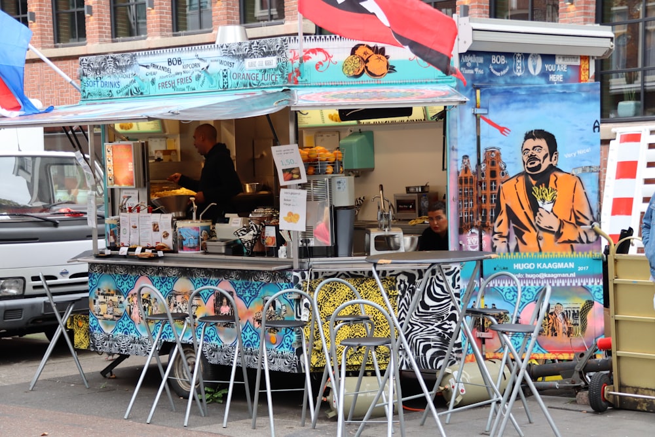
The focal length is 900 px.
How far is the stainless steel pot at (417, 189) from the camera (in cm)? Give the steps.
Edges: (405, 190), (429, 187)
Physical size ≈ 26.8 cm
Apparent size = √((429 − 405)² + (190 − 187)²) = 24 px
Distance from the camera = focal length × physical size / apparent size = 900 × 26.8 / 24 = 1005.0 cm
